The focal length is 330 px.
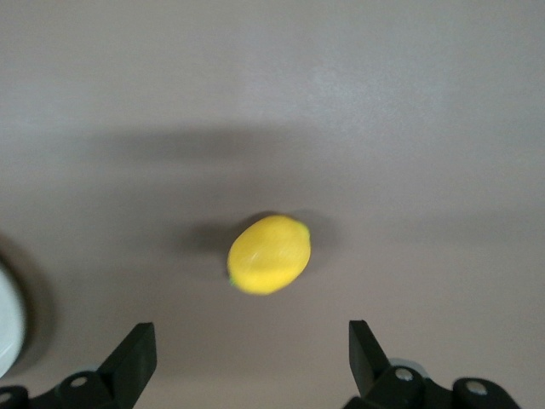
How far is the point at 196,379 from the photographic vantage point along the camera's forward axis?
0.40 metres

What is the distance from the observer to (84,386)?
0.10 metres

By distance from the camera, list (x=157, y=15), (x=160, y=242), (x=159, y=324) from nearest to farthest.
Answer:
(x=157, y=15), (x=160, y=242), (x=159, y=324)

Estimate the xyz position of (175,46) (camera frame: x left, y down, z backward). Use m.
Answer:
(0.094, -0.151, -0.310)

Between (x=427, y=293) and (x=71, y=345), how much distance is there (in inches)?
16.57

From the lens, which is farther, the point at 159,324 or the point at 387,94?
the point at 159,324

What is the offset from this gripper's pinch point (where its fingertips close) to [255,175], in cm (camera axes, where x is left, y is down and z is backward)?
(0.8, -9.1, -17.5)

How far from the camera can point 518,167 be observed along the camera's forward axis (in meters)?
0.33

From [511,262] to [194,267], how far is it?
34.8cm

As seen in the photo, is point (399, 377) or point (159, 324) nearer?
point (399, 377)

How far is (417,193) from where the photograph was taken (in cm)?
34.1

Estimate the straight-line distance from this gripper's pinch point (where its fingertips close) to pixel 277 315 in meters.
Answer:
0.22

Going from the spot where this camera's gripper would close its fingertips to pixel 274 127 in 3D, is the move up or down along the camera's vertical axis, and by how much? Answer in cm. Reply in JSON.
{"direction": "up", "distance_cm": 13.7}

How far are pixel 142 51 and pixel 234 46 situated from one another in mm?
88

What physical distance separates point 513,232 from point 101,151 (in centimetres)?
44.0

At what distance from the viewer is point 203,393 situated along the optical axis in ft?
1.32

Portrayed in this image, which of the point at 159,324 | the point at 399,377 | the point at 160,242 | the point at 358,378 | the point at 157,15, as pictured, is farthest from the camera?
the point at 159,324

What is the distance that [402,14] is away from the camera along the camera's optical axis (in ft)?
0.99

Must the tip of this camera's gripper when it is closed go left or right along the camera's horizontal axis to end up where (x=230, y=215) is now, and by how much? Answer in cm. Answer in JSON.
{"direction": "left", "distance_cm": 3.6}

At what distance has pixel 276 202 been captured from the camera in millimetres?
345

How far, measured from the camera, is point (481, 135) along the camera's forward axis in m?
0.33

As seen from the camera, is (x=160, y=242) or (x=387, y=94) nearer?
(x=387, y=94)

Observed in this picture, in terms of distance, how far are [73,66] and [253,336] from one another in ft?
1.12

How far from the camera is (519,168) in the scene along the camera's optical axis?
334mm

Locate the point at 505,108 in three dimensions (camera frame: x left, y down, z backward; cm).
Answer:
(-22.6, -9.5, -32.0)

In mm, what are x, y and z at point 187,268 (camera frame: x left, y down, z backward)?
(96, 70, -364)

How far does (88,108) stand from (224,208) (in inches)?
6.57
